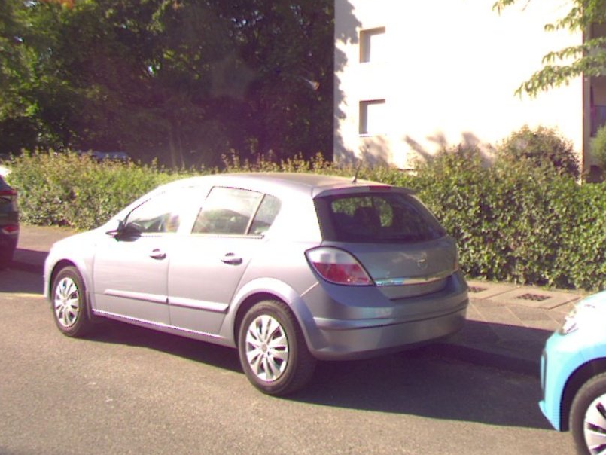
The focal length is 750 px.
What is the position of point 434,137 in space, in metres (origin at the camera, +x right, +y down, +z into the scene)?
(4.70, -3.10, 26.31)

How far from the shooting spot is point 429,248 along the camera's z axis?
5292 mm

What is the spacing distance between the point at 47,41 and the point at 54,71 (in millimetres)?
2629

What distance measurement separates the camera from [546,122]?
2243cm

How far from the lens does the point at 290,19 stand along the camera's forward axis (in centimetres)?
3509

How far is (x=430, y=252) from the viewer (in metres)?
5.31

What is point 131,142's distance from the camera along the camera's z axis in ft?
115

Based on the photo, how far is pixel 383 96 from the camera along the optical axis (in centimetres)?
2829

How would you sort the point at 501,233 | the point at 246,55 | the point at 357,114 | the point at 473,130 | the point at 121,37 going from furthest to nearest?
the point at 246,55 > the point at 121,37 > the point at 357,114 > the point at 473,130 > the point at 501,233

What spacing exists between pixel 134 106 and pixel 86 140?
9.46ft

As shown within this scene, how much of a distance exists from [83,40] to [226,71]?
6.90m

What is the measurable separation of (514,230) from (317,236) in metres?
4.08

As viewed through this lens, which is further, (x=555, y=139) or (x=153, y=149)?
(x=153, y=149)

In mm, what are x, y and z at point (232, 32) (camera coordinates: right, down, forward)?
(-3444, -9350, 36665)

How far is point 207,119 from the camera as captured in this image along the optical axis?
35.9 metres

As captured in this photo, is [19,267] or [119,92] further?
[119,92]

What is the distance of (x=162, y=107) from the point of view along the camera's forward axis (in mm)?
39823

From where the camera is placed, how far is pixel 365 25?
28864 mm

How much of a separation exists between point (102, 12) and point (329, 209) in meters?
35.7

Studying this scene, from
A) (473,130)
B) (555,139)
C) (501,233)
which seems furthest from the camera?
(473,130)

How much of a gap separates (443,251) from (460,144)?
2062 cm

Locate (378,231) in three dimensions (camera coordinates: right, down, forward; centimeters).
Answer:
(52, 3, 515)
